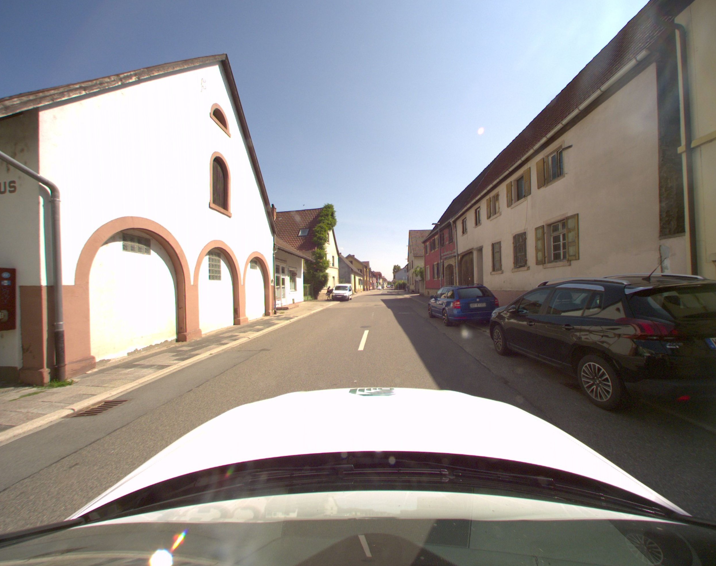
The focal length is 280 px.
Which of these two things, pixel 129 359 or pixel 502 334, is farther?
pixel 129 359

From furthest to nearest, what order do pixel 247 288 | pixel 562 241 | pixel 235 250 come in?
pixel 247 288 > pixel 235 250 > pixel 562 241

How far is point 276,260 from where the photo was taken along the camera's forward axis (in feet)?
62.8

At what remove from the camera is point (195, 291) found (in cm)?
878

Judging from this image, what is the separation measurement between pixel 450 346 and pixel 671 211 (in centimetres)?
560

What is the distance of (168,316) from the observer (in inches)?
312

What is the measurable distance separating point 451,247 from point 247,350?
18.1 meters

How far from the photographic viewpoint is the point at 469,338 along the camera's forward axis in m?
7.31

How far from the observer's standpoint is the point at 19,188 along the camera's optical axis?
16.2 feet

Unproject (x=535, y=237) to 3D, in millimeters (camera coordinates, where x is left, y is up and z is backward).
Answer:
(-6703, 1674, -10219)

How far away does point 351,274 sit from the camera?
50579 millimetres

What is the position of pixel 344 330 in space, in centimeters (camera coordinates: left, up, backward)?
(45, -160, -941)

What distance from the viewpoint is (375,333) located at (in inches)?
335

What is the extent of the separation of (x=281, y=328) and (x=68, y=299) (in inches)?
240

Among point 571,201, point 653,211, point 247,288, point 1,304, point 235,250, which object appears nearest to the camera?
point 1,304

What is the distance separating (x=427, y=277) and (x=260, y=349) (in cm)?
2634

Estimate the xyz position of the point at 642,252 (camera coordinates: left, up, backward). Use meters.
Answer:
(-6.59, 0.70, -6.20)

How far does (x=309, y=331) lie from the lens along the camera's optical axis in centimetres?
947

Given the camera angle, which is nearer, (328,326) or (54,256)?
(54,256)

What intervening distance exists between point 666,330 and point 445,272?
2029 cm

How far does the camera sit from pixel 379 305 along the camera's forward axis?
767 inches

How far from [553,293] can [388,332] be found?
4965mm

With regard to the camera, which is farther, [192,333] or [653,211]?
[192,333]
